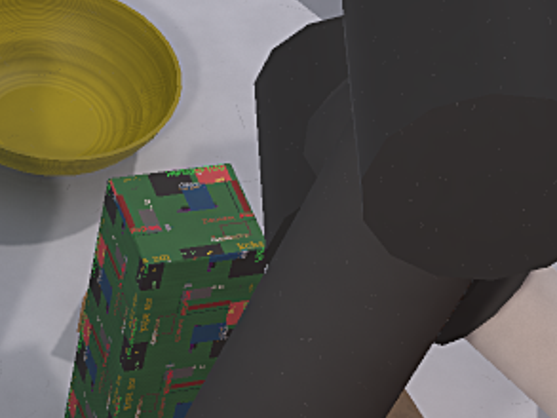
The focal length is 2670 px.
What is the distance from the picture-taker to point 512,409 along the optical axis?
5.262 feet

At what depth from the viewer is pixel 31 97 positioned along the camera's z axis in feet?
5.622

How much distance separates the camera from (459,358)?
162.6 centimetres

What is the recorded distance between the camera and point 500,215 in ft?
2.993

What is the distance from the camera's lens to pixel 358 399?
100.2 centimetres

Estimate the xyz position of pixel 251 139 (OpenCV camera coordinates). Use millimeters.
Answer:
(-17, -45, 1729)

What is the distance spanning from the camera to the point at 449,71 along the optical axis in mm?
883

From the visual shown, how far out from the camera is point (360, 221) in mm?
948

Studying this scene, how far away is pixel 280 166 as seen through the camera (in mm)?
1062

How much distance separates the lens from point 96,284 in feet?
4.743
